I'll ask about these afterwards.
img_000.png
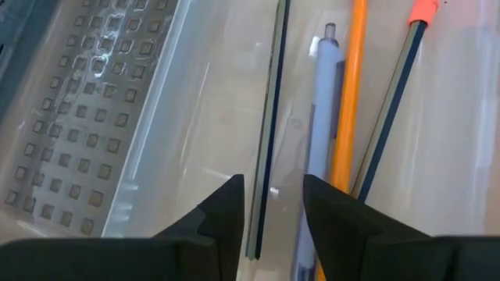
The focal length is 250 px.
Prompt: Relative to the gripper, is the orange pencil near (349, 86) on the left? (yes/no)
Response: No

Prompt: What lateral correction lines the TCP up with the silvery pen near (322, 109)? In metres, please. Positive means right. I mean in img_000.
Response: 0.024

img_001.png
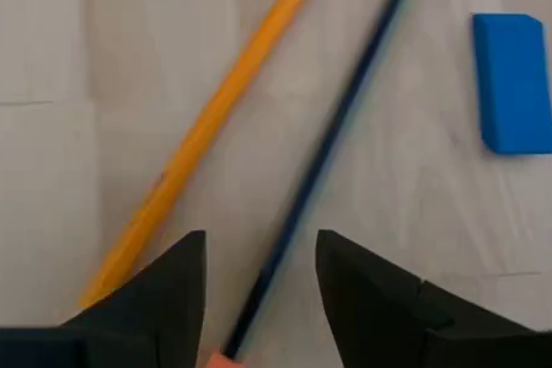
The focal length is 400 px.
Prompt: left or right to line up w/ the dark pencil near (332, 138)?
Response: right

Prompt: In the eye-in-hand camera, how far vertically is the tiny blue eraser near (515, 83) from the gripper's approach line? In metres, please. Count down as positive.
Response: -0.039

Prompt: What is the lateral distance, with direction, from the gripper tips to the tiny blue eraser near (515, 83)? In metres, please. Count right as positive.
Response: 0.086

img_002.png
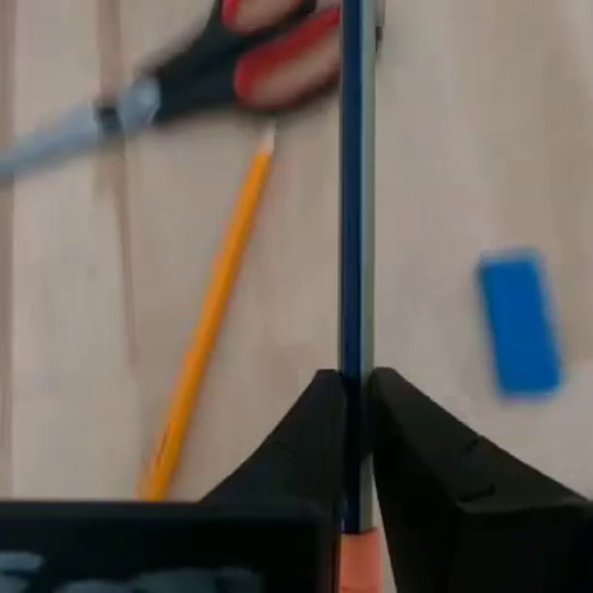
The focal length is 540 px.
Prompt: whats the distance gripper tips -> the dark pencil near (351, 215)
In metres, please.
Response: 0.036

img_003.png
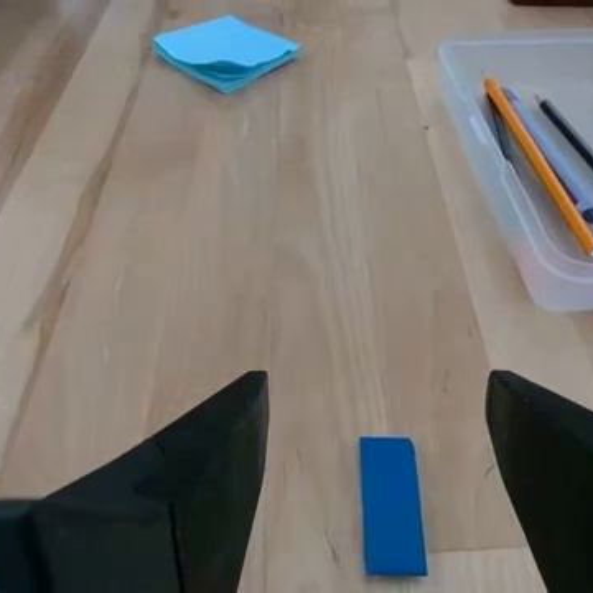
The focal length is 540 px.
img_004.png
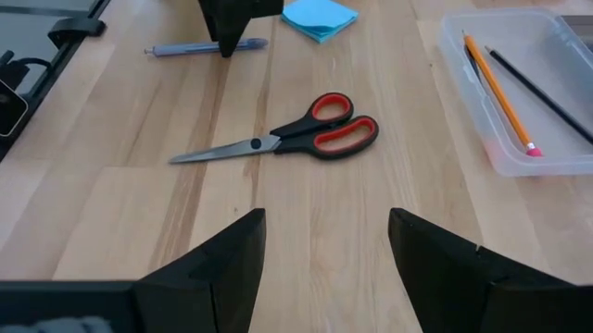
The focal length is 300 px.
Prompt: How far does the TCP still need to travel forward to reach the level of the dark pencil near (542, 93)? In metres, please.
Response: 0.233

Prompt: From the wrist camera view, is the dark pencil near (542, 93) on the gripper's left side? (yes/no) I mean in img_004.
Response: No

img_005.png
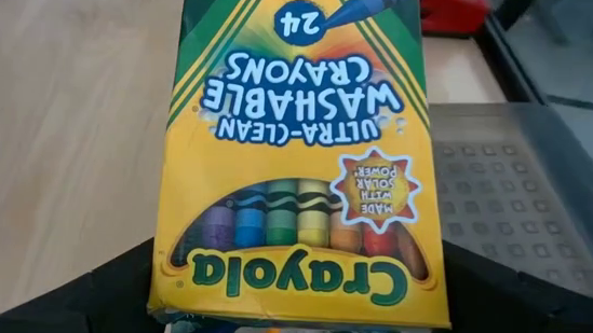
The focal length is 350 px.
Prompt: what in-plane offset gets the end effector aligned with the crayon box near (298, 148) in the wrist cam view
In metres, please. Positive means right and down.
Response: 0.001, -0.033

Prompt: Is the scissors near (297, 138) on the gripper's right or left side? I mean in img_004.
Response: left

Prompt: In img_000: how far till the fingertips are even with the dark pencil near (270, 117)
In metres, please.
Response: 0.039

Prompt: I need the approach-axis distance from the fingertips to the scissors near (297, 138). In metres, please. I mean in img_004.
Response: 0.178

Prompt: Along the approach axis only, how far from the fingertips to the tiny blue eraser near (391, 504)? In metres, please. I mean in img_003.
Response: 0.052

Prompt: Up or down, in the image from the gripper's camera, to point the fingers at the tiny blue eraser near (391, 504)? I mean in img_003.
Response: down

